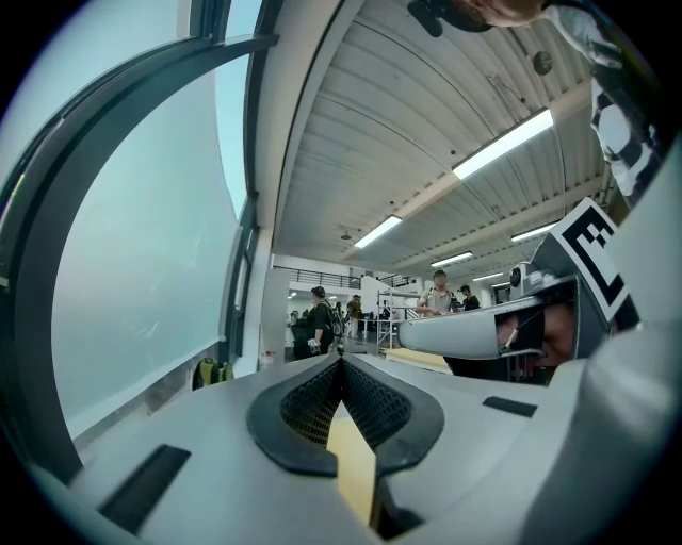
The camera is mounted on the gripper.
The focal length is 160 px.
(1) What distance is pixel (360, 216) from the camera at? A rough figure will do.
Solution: 2.8 metres
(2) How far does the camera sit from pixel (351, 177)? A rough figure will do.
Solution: 1.9 metres
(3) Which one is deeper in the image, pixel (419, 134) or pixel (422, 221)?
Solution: Pixel (422, 221)
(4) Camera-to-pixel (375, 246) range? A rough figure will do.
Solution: 3.9 metres
